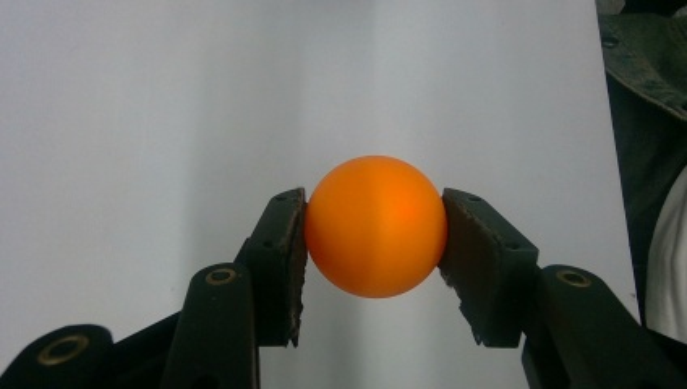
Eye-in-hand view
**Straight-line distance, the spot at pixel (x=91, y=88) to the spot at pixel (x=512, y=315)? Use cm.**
approximately 28.9 centimeters

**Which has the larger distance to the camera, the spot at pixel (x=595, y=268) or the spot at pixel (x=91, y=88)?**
the spot at pixel (x=91, y=88)

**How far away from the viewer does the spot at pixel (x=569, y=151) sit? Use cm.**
approximately 19.6 centimeters

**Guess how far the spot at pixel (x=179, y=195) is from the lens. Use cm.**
approximately 22.3 centimeters

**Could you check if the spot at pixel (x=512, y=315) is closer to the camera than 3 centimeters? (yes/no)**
no

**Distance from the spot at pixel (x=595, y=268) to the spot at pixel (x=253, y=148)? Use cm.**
approximately 20.6 centimeters

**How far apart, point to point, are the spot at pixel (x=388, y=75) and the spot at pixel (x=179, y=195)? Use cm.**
approximately 15.1 centimeters

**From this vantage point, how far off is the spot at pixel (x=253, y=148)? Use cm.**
approximately 22.1 centimeters

